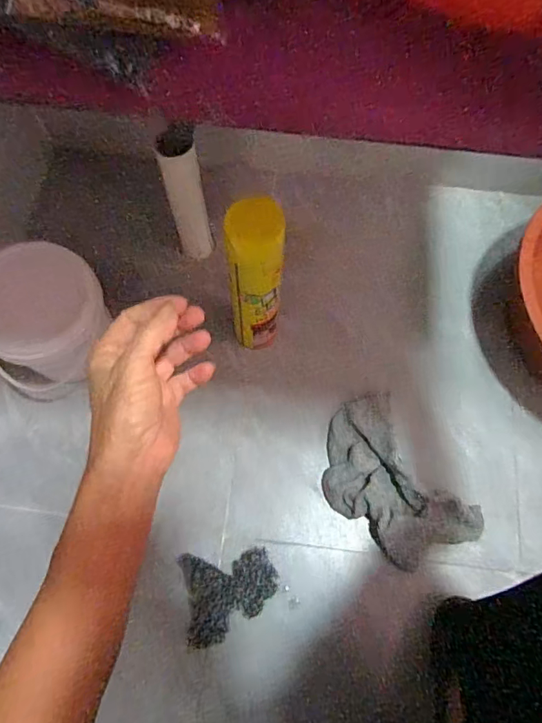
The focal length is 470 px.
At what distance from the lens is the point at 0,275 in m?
0.560

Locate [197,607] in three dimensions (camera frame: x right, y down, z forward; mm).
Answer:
(-89, 297, 573)

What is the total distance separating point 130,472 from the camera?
10.89 inches

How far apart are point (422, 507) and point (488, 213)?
19.98 inches

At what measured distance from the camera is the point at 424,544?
0.615 m

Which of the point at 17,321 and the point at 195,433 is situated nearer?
the point at 17,321

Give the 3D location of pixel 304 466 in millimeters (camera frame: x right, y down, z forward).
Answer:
(47, 149, 671)

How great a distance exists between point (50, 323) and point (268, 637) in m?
0.480

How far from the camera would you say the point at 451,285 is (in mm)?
751

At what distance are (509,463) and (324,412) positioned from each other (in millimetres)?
269

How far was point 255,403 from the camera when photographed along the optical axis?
0.695 metres

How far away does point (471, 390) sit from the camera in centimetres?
69.7

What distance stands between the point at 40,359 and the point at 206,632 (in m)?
0.390

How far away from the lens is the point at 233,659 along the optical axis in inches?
23.27

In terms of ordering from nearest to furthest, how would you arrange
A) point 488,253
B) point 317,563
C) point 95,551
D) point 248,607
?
point 95,551 → point 248,607 → point 317,563 → point 488,253

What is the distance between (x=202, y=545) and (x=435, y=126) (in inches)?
21.53

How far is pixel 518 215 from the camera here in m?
0.799

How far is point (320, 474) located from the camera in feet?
2.180

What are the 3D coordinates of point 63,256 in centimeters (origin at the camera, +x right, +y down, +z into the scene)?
(-25.7, -13.0, 58.6)

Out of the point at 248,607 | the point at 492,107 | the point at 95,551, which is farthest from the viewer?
the point at 248,607

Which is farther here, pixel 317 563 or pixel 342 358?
pixel 342 358

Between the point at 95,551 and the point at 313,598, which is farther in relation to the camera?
the point at 313,598

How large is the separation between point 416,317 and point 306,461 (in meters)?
0.280
